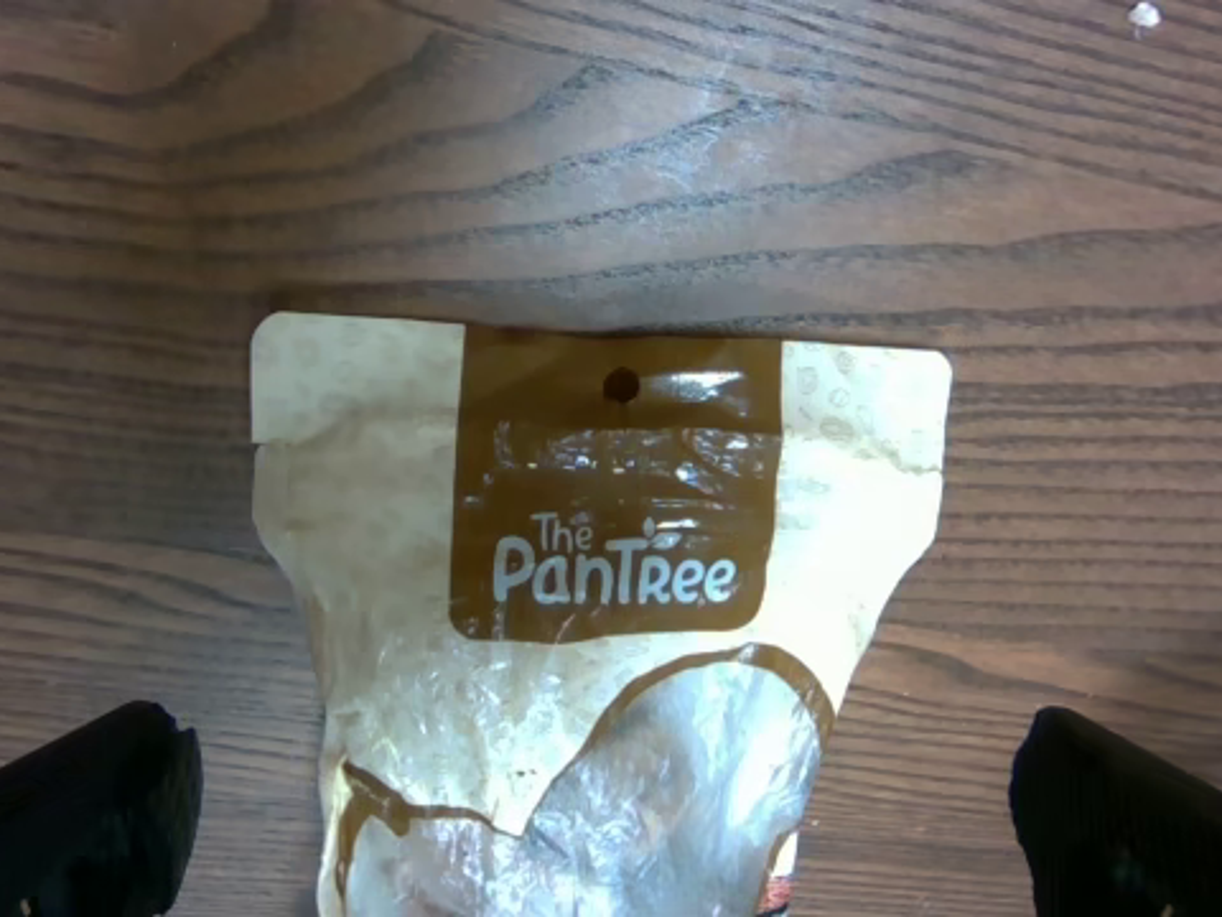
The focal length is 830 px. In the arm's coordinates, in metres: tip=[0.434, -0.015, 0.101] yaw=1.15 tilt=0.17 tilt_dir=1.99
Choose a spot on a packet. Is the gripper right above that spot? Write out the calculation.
Packet: pixel (594, 526)
Where the gripper would land: (530, 498)
Error right in the picture ≈ 0.014 m
Error up in the picture ≈ -0.006 m
Picture right, in the arm's axes = (cos(yaw), sin(yaw)) = (cos(1.15), sin(1.15)) = (0.408, 0.913)
Picture up, in the arm's axes = (-sin(yaw), cos(yaw)) = (-0.913, 0.408)
Move = error right × picture right + error up × picture up = 0.014 × (0.408, 0.913) + (-0.006) × (-0.913, 0.408) = (0.011, 0.010) m
Goal = tip + move = (0.434, -0.015) + (0.011, 0.010) = (0.445, -0.005) m
Distance to move = √(0.011² + 0.010²) = 0.015 m
Lined up (within 0.02 m)? 0.015 < 0.02, so yes
